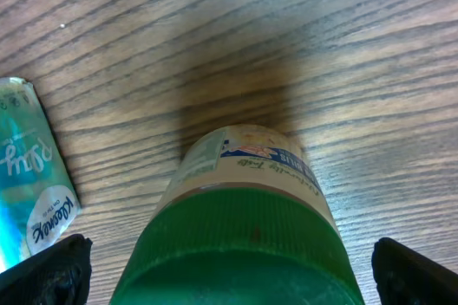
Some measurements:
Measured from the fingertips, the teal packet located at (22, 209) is 8.8 cm away.
